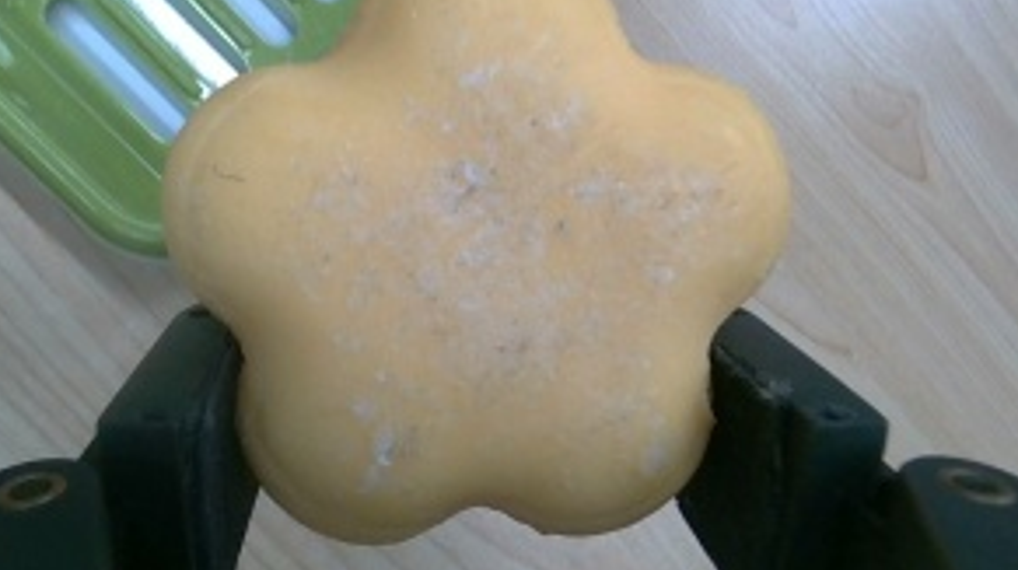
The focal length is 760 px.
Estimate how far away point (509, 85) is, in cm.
6.8
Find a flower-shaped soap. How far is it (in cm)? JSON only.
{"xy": [474, 201], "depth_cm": 7.0}
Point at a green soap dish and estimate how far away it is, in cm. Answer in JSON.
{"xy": [78, 15], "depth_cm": 16.9}
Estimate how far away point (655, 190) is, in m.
0.071
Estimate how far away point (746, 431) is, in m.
0.077
